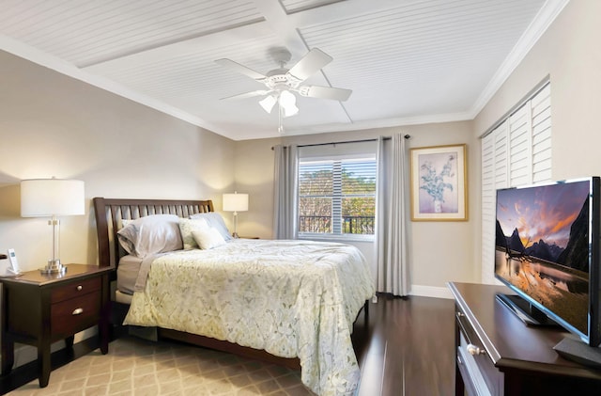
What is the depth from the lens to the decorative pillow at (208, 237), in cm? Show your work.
Opposite edges: (195, 242), (221, 235)
Real size parallel to the image plane ≈ 28.9 cm
Apparent size = √((221 - 195)² + (242 - 235)²) = 27 px
Focal length ≈ 290 px
Distance = focal length · real size / apparent size = 290 · 28.9 / 27 = 310.4 cm
